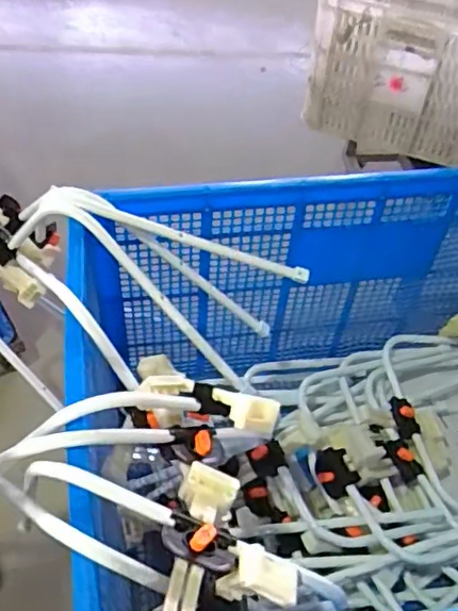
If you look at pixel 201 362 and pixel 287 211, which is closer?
pixel 287 211

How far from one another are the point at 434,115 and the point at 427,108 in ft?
0.08

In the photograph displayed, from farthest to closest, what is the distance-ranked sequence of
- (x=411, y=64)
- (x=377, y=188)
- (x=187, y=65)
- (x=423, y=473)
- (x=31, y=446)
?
(x=187, y=65) → (x=411, y=64) → (x=423, y=473) → (x=377, y=188) → (x=31, y=446)

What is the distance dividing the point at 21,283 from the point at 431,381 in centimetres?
92.4

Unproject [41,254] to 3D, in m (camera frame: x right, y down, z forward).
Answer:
(-0.328, -0.089, 1.057)

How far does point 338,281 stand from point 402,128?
19.38 inches

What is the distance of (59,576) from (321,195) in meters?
0.93

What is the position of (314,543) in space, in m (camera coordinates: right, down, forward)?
(0.144, 0.399, 1.026)

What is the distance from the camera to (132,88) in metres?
2.59

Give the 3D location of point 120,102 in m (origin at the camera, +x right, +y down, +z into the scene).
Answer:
(-0.472, -0.886, 2.642)

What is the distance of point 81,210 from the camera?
0.93 m

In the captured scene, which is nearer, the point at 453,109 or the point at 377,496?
the point at 377,496

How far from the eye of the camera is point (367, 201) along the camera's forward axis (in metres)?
1.05

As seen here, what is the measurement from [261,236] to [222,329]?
11.05 inches

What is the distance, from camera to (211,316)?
1.24m

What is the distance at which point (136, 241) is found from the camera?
102.5cm

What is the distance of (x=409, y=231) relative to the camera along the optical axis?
3.690 feet

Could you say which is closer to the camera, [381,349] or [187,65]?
[381,349]

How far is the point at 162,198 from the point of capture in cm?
99.3

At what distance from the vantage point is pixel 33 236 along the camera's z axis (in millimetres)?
1054

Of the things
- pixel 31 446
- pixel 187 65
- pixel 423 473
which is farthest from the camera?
pixel 187 65

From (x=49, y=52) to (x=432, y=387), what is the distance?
6.948ft

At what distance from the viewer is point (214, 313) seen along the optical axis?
4.030 ft
